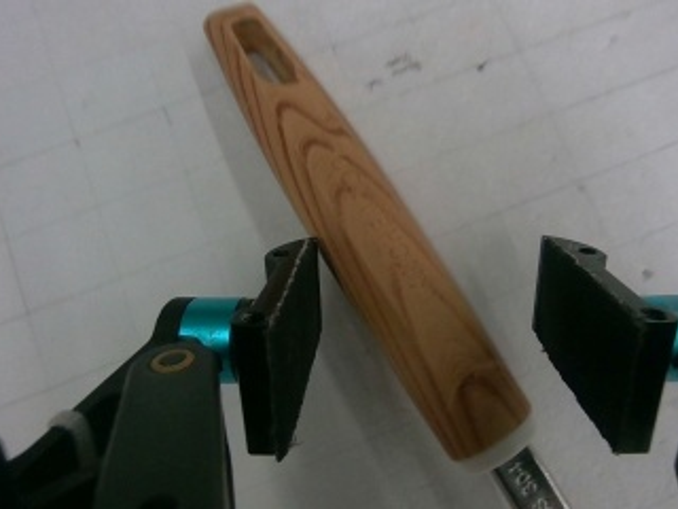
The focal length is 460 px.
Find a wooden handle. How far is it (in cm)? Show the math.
Pixel: (401, 289)
Endpoints: (323, 248), (398, 201)
Span in the image = sqrt((398 - 323)^2 + (248 - 201)^2) = 89 px
Real span: about 1.9 cm
Distance from the camera = focal length * real span / span in the image = 460 * 1.9 / 89 = 9.8 cm
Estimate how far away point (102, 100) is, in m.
0.12
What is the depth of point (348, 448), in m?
0.11
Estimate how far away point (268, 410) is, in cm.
6.5
